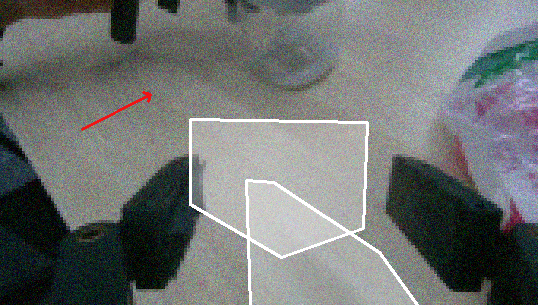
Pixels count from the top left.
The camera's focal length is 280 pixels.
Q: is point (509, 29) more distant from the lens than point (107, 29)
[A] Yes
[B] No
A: [B]
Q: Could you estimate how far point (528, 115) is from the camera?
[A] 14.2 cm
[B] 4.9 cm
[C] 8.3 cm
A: [A]
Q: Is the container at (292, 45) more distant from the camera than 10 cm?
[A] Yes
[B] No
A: [A]
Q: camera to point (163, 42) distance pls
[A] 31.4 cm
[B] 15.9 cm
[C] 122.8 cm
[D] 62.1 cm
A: [A]
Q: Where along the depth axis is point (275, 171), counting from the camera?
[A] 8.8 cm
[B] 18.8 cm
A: [B]
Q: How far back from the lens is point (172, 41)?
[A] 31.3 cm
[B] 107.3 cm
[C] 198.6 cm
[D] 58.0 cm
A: [A]
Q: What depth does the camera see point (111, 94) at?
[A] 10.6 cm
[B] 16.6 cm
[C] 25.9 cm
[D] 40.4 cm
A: [C]
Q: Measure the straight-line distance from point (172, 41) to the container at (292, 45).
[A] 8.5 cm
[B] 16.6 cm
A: [B]
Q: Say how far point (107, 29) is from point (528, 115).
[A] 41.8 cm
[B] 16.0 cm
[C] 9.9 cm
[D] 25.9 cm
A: [A]
